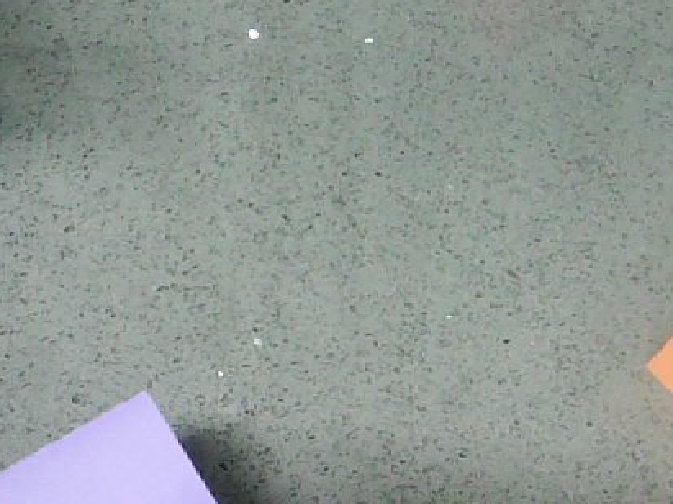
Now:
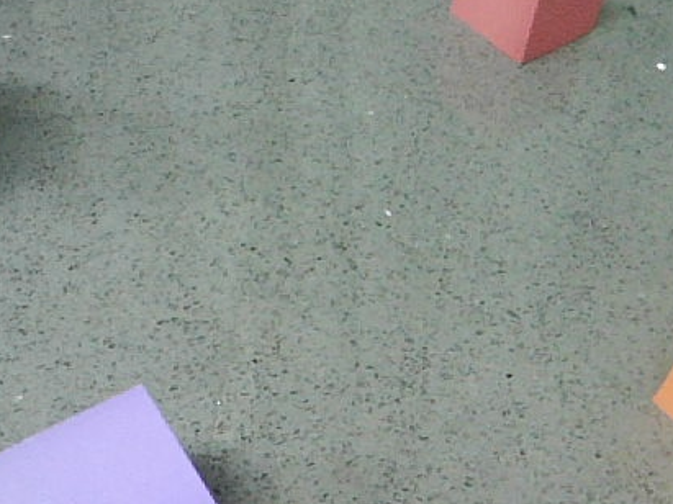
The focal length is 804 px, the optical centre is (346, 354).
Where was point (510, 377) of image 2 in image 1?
[507, 343]
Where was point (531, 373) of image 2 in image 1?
[528, 339]
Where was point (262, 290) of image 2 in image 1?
[261, 252]
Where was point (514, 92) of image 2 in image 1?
[524, 11]
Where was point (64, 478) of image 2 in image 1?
[78, 489]
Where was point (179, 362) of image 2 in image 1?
[181, 332]
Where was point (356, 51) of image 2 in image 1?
out of view
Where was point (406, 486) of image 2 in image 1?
[404, 458]
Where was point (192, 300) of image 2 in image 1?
[191, 264]
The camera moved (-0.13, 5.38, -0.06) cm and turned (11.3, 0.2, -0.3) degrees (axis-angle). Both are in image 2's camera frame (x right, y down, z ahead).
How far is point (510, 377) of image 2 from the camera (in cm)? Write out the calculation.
In image 1: (507, 343)
Lens distortion: small
Without the rotation = (507, 343) rotated by (-11.3, -0.2, 0.3) degrees = (506, 504)
Disparity in y = 504 − 377 = 127 px
Pixels from centre = 504 − 354 = 150 px
Depth = (focal length × move down − pixels from centre × move ahead) / disparity = (804 × 5.38 − 150 × (-0.06)) / 127 = (4325.52 − (-9)) / 127 = 4334.52 / 127 = 34.1 cm
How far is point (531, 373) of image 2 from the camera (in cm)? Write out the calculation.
In image 1: (528, 339)
Lens distortion: small
Without the rotation = (528, 339) rotated by (-11.3, -0.2, 0.3) degrees = (528, 500)
Disparity in y = 500 − 373 = 127 px
Pixels from centre = 500 − 354 = 146 px
Depth = (focal length × move down − pixels from centre × move ahead) / disparity = (804 × 5.38 − 146 × (-0.06)) / 127 = (4325.52 − (-8.76)) / 127 = 4334.28 / 127 = 34.1 cm
